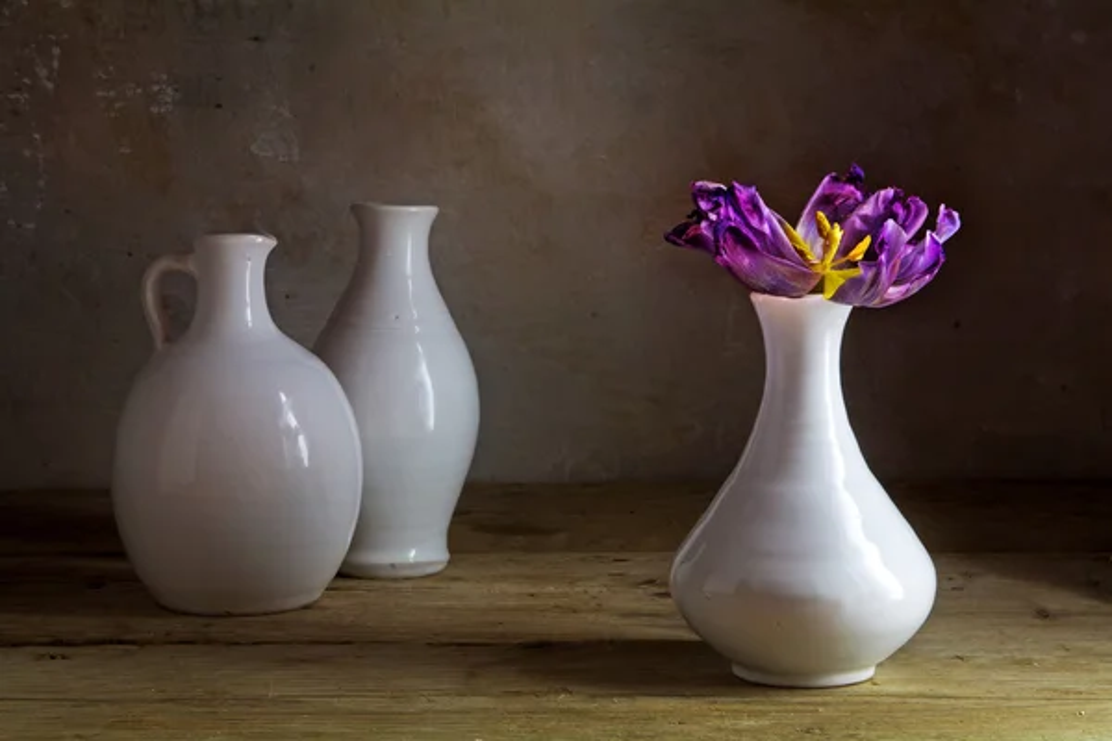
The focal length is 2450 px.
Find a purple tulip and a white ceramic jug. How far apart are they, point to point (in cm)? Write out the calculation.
Purple tulip: at (821, 239), depth ≈ 104.8 cm
White ceramic jug: at (234, 449), depth ≈ 117.5 cm
Offset across the image ≈ 28.3 cm
Depth offset = 117.5 - 104.8 = 12.7 cm
Straight-line distance = √(offset across the image² + depth offset²) = √(28.3² + 12.7²) = 31.0 cm
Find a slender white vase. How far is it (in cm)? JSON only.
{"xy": [801, 528], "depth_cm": 104.3}
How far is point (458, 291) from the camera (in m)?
1.556
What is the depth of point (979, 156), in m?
1.567
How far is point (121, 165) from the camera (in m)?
1.528
